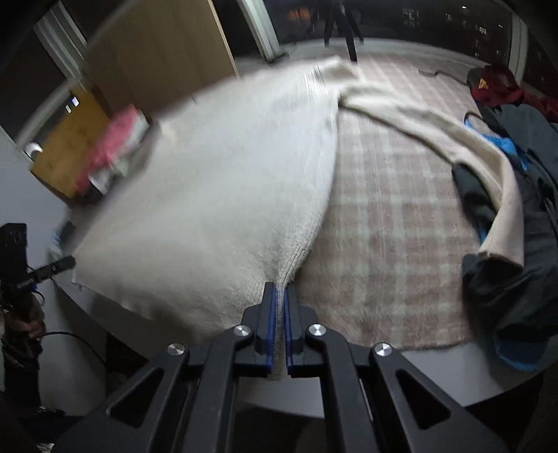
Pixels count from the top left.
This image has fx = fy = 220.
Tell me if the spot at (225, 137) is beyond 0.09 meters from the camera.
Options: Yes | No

Yes

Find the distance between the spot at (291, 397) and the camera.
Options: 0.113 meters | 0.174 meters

0.113 meters

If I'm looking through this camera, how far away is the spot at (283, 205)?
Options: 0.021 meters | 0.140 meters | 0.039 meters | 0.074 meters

0.140 meters

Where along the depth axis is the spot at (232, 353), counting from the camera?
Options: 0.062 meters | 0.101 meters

0.062 meters

